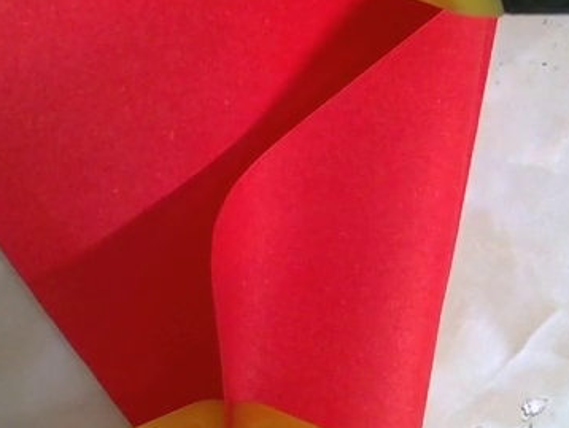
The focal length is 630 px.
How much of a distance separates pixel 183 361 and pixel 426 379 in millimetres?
48

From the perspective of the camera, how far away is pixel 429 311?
0.117m

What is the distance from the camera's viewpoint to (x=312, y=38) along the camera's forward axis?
10.0 cm

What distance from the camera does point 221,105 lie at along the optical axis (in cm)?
9.5

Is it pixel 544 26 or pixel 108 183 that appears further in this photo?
pixel 544 26

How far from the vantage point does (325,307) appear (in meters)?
0.107

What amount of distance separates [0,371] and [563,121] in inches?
4.39

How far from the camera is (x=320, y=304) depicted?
0.107m

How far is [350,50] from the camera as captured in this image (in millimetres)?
103

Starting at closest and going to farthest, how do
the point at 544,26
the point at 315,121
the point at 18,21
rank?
the point at 18,21
the point at 315,121
the point at 544,26

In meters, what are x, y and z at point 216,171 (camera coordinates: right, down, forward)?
(-0.011, -0.007, 0.096)

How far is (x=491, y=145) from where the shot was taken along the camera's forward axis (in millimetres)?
121

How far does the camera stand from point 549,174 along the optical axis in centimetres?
12.8

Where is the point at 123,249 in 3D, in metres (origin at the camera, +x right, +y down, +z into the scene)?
(-0.024, 0.005, 0.091)

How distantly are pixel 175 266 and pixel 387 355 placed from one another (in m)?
0.043

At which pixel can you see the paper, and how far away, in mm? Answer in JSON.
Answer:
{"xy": [94, 58], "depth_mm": 86}

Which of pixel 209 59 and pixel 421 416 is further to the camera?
pixel 421 416

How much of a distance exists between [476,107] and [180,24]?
57 mm
